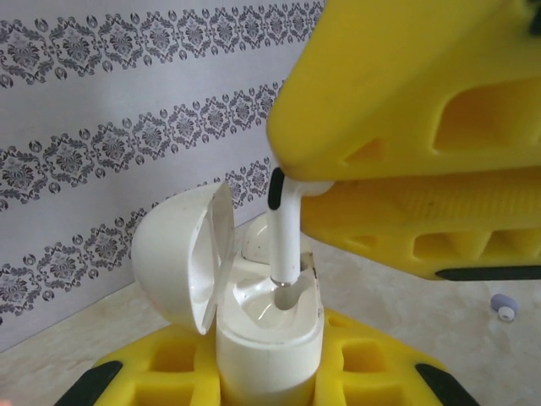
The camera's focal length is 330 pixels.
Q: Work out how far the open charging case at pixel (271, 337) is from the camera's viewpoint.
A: 2.2 in
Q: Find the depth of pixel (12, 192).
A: 15.9 in
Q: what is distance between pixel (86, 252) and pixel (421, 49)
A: 20.3 in
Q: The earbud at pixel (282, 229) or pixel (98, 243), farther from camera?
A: Pixel (98, 243)
